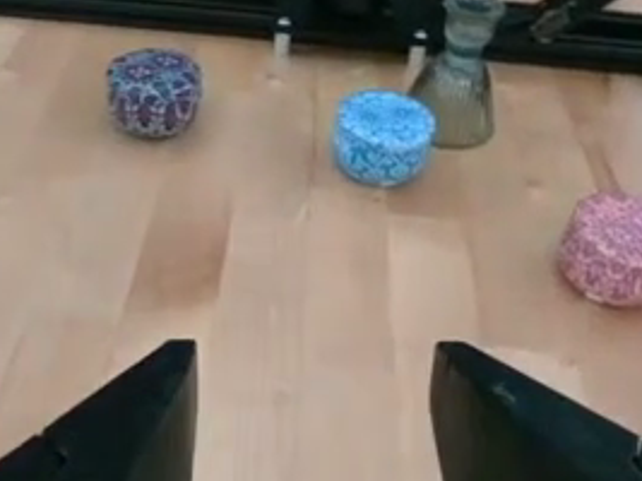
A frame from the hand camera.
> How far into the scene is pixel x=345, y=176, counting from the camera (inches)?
20.4 inches
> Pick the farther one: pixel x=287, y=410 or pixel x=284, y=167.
Pixel x=284, y=167
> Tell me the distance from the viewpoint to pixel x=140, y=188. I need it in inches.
19.1 inches
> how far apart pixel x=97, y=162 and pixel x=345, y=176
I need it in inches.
6.4 inches
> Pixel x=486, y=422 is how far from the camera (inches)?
3.5 inches
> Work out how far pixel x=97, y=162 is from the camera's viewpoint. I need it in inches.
19.6 inches
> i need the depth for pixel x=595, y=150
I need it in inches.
22.8 inches
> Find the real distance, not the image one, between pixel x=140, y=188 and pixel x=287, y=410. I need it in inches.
7.3 inches
